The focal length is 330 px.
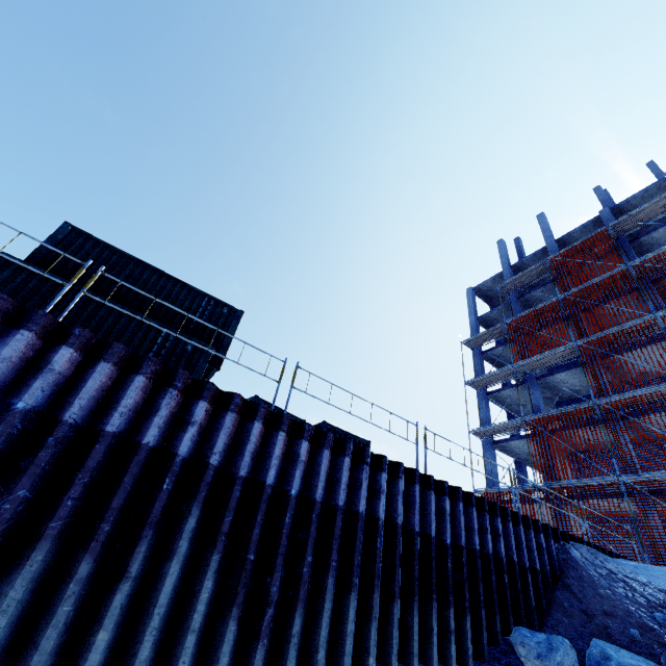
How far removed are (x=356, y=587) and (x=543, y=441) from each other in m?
18.5

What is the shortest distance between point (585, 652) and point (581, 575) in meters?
2.23

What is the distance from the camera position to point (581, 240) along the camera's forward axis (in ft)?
77.8

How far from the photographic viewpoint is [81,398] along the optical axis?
453 centimetres

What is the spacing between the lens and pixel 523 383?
81.1ft

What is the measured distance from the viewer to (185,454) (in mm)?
4996

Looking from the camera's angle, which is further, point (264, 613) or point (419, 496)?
point (419, 496)

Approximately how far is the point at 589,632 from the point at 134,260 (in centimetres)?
1578

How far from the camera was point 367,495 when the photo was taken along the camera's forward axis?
264 inches

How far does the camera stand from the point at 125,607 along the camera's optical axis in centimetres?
398

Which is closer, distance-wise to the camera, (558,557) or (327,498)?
(327,498)

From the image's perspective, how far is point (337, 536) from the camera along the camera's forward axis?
19.1 feet

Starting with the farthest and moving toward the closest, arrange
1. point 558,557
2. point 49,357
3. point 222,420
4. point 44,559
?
1. point 558,557
2. point 222,420
3. point 49,357
4. point 44,559

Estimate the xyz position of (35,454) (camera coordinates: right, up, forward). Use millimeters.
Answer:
(-3618, -1476, 4055)

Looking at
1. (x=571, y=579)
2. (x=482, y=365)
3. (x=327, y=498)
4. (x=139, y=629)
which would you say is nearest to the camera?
(x=139, y=629)

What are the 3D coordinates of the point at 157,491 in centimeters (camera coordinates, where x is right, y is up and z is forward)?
(-243, -220, 461)

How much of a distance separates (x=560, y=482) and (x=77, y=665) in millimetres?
22920

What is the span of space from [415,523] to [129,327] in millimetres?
8421

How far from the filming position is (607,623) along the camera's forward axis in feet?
24.9

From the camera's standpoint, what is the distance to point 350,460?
6750 mm

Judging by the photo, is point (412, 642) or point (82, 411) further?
point (412, 642)

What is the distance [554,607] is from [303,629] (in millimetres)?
6829

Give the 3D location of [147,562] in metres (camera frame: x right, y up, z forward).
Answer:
(-2.40, -2.96, 4.30)
